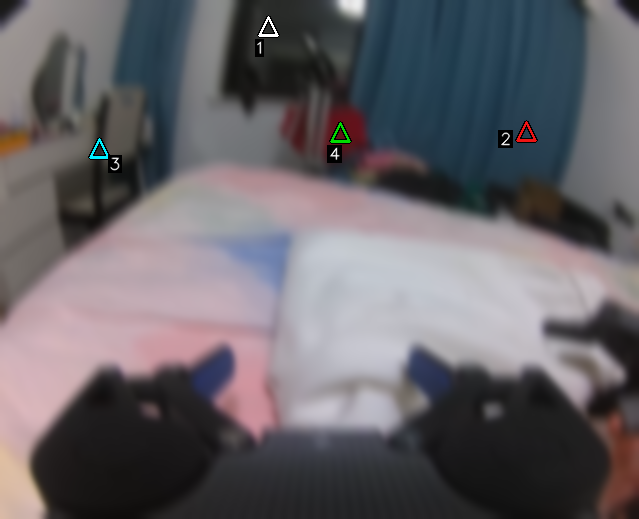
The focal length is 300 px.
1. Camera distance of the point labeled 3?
Close to 1.01 m.
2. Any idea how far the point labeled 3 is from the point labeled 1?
About 1.43 m apart.
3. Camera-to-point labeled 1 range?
Estimated at 1.51 m.
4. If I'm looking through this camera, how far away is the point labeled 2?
The depth is 1.56 m.
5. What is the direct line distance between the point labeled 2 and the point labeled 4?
About 1.40 m.
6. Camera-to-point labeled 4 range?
I'd say 1.38 m.
